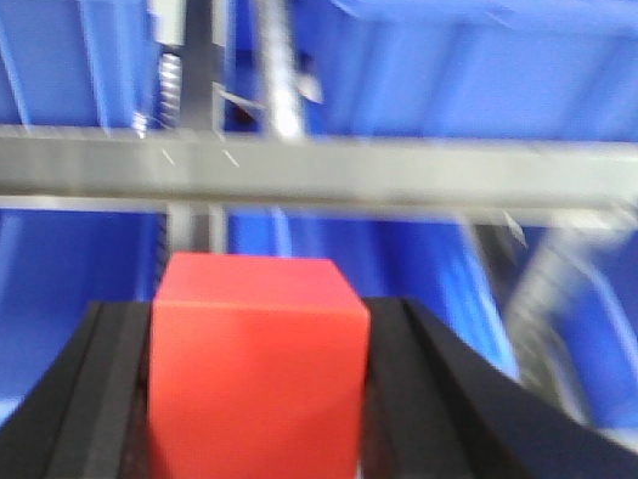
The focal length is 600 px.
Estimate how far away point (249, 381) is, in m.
0.098
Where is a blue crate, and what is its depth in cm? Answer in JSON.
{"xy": [4, 282], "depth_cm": 107.8}
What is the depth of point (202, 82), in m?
0.567
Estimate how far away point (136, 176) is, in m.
0.561
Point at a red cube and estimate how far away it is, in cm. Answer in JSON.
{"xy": [261, 337], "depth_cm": 9.7}
